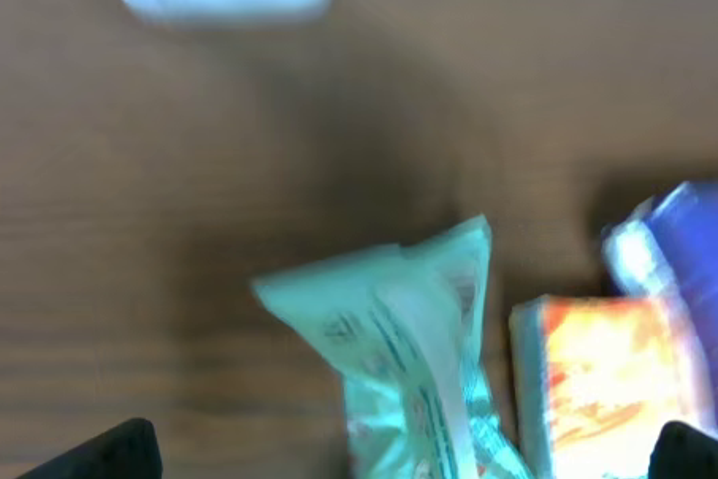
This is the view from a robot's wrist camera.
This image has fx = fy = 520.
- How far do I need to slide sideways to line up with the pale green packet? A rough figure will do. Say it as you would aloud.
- Five millimetres to the left.
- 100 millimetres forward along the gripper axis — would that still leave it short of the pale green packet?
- No.
